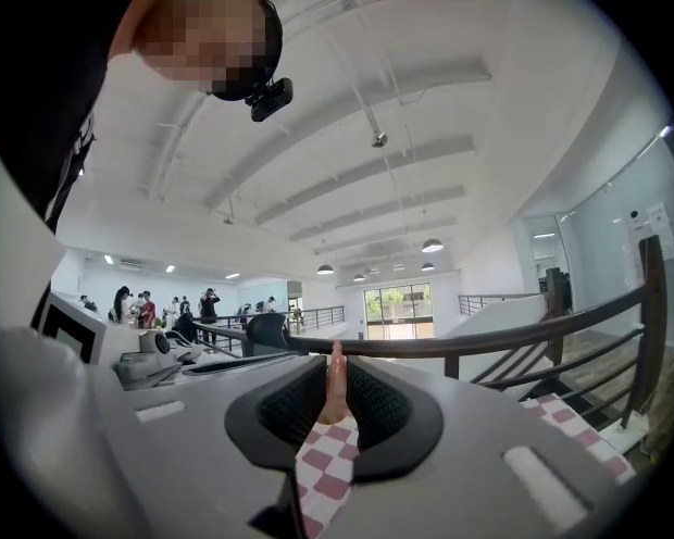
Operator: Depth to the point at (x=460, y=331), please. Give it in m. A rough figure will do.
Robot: 1.61 m.
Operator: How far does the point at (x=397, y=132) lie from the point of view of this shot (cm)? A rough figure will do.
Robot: 207 cm.
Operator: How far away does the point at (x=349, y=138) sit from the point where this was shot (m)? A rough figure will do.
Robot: 2.21 m.
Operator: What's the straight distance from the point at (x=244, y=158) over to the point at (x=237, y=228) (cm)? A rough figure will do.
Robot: 217 cm.
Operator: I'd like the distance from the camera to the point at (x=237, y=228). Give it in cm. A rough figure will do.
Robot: 393 cm.
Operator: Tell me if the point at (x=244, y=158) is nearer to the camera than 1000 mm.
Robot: No.
